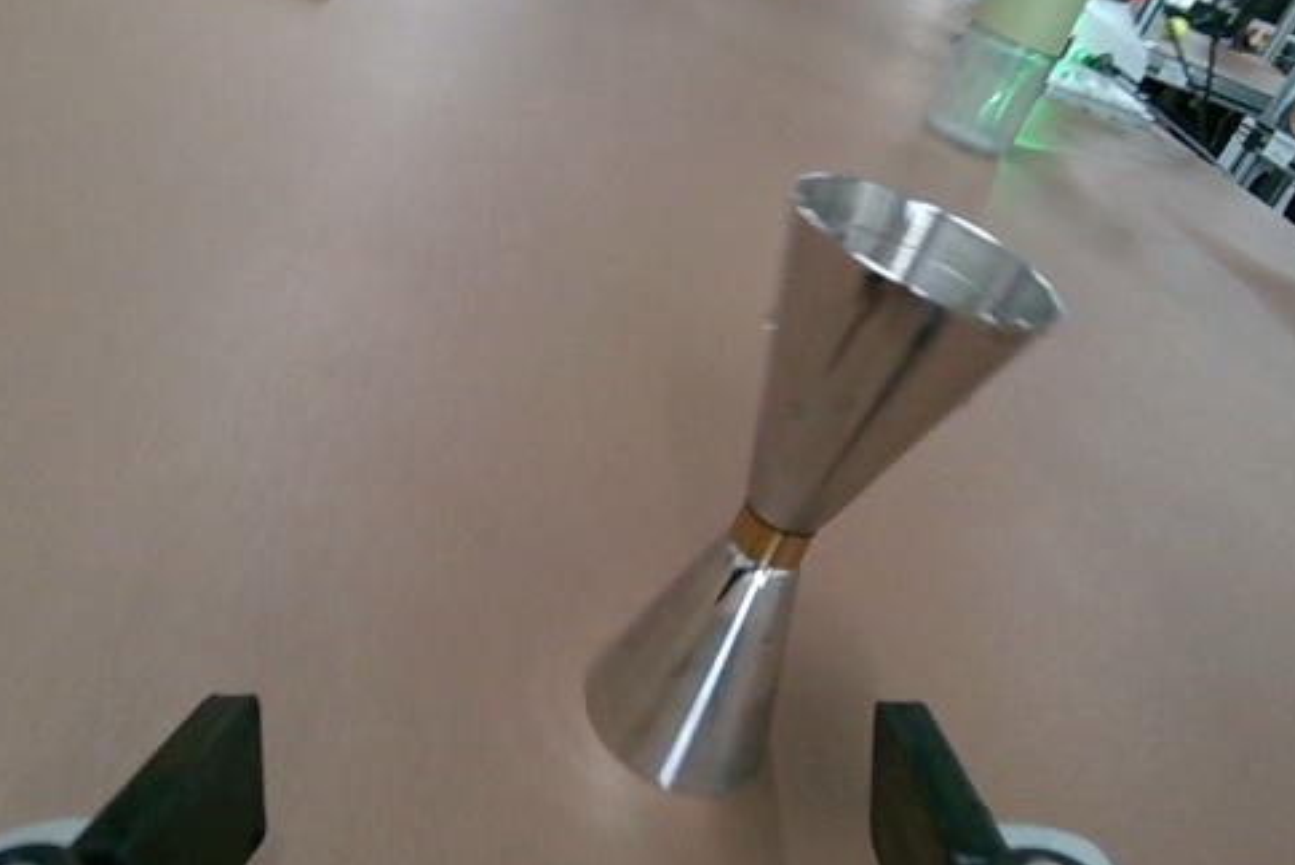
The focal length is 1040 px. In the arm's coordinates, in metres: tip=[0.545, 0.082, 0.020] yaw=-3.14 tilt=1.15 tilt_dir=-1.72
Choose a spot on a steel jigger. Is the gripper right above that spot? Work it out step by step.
Steel jigger: pixel (830, 448)
Where the gripper would land: (517, 838)
Offset right in the picture ≈ 0.030 m
Offset up in the picture ≈ 0.028 m
Picture right, in the arm's axes = (cos(yaw), sin(yaw)) = (cos(-3.14), sin(-3.14)) = (-1.000, -0.002)
Picture up, in the arm's axes = (-sin(yaw), cos(yaw)) = (0.002, -1.000)
Move = offset right * picture right + offset up * picture up = 0.030 * (-1.000, -0.002) + 0.028 * (0.002, -1.000) = (-0.030, -0.028) m
Goal = tip + move = (0.545, 0.082) + (-0.030, -0.028) = (0.515, 0.054) m
Length of the move = sqrt((-0.030)^2 + (-0.028)^2) = 0.041 m
Lined up (within 0.02 m)? 0.041 >= 0.02, so no
